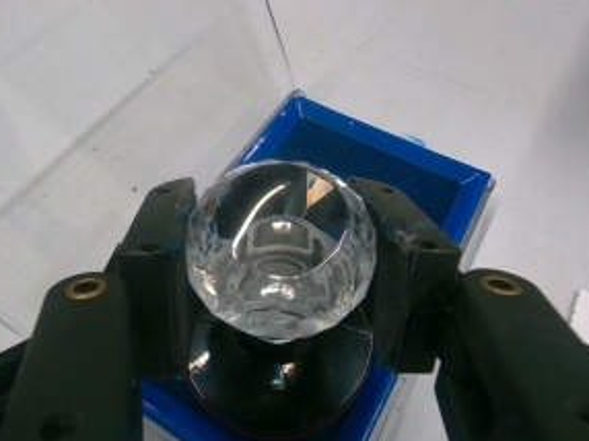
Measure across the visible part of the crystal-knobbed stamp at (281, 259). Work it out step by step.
Physical span ≈ 3.8 cm
Opposite edges: (281, 161), (281, 343)
Apparent span = 343 - 161 = 182 px
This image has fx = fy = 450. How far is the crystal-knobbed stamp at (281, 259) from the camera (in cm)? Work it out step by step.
Depth = focal length · physical span / apparent span = 450 · 3.8 / 182 = 9.4 cm
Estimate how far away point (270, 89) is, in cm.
21.2
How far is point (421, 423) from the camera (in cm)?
13.5
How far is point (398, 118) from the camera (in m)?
0.20
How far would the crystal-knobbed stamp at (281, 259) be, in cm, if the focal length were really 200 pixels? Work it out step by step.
Depth = focal length · physical span / apparent span = 200 · 3.8 / 182 = 4.2 cm
